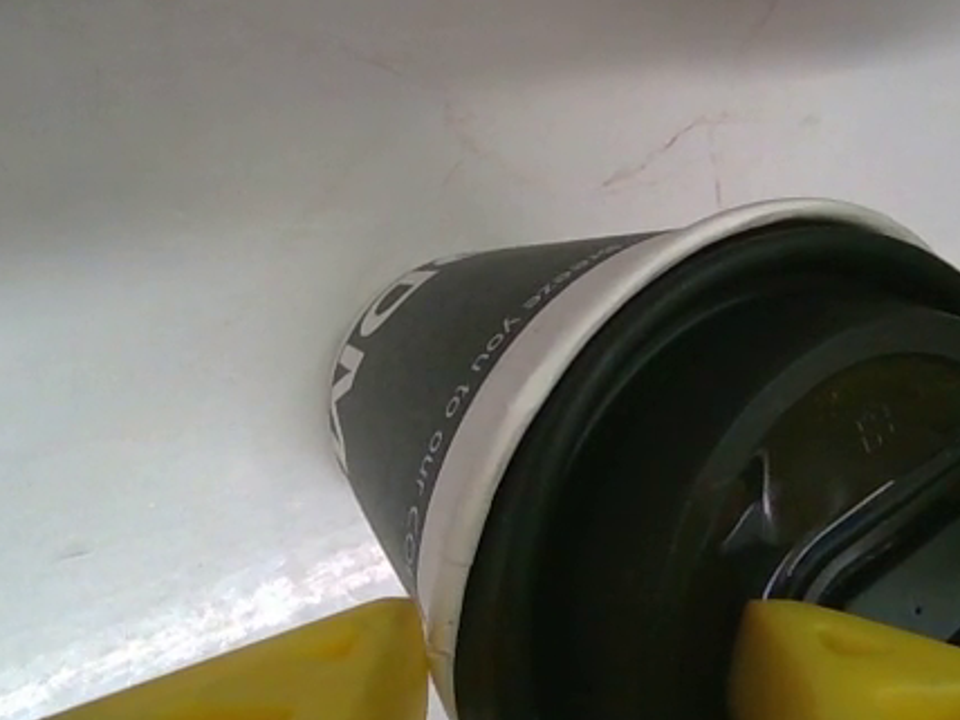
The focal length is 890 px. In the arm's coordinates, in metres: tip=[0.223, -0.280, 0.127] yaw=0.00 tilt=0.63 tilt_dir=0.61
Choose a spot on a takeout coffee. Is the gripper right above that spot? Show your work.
Takeout coffee: at (525, 429)
Going straight down, the gripper lands at: (585, 643)
Error right in the image ≈ -0.004 m
Error up in the image ≈ 0.023 m
Image right, in the arm's axes = (cos(yaw), sin(yaw)) = (cos(0.00), sin(0.00)) = (1.000, 0.000)
Image up, in the arm's axes = (-sin(yaw), cos(yaw)) = (0.000, 1.000)
Move = error right × image right + error up × image up = -0.004 × (1.000, 0.000) + 0.023 × (0.000, 1.000) = (-0.004, 0.023) m
New position = tip + move = (0.223, -0.280) + (-0.004, 0.023) = (0.219, -0.257) m
Length of the move = √((-0.004)² + 0.023²) = 0.023 m
Lined up (within 0.02 m)? 0.023 ≥ 0.02, so no
